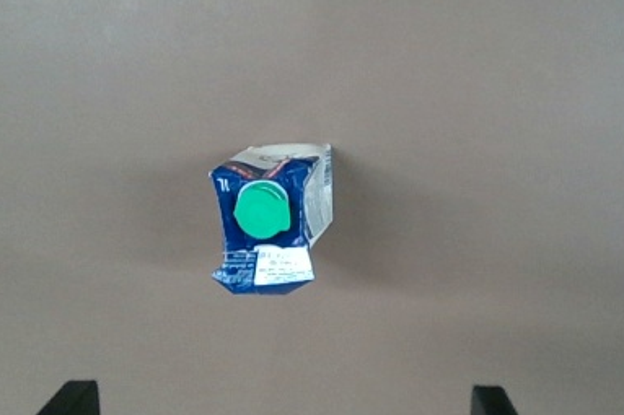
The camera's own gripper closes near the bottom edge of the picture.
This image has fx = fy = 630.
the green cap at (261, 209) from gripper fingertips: 21.2cm.
